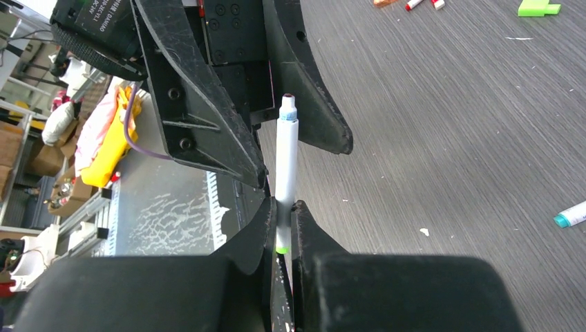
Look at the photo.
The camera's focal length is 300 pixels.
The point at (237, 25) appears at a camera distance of 18.4 centimetres.
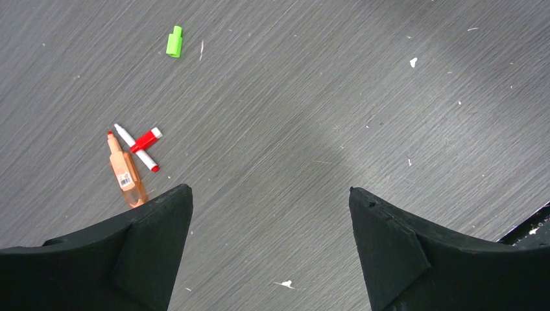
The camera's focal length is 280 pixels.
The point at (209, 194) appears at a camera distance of 33.4 centimetres.
